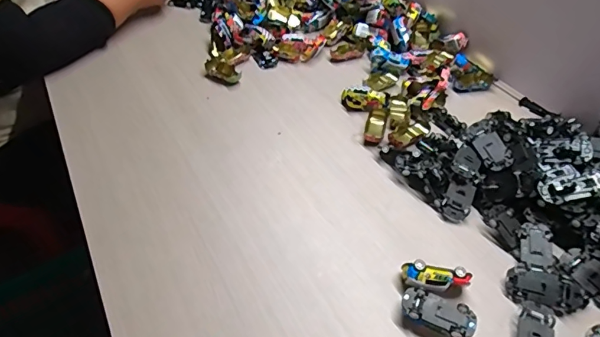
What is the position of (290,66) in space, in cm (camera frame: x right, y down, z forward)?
(-1.5, -16.7, 72.0)

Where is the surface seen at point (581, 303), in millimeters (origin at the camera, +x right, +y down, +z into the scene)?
(265, 128, 419)

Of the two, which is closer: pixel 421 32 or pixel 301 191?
pixel 301 191

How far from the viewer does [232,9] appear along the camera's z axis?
761 millimetres

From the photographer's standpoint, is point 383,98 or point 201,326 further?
point 383,98

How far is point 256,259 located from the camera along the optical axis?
44.7 centimetres

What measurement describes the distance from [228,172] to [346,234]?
0.166 m

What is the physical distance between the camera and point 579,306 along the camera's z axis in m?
0.421

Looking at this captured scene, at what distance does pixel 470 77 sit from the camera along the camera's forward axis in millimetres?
693

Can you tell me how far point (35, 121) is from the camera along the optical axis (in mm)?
785

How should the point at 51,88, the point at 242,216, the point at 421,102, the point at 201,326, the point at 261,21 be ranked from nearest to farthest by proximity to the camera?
1. the point at 201,326
2. the point at 242,216
3. the point at 421,102
4. the point at 51,88
5. the point at 261,21

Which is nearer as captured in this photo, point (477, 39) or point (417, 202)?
point (417, 202)

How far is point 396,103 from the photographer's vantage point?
643 mm

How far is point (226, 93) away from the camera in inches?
25.92

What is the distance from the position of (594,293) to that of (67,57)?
0.793 m

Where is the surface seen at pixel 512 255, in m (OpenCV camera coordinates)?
(0.222, 0.091, 0.463)

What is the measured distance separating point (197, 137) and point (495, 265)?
1.277 feet

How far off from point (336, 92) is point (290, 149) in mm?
150

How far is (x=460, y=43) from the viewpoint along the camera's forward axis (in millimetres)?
715

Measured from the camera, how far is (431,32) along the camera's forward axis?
0.749 m

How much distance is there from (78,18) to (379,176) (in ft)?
1.708

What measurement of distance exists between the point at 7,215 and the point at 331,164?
70.2 cm

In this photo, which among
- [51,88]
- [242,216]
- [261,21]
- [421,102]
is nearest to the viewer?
[242,216]
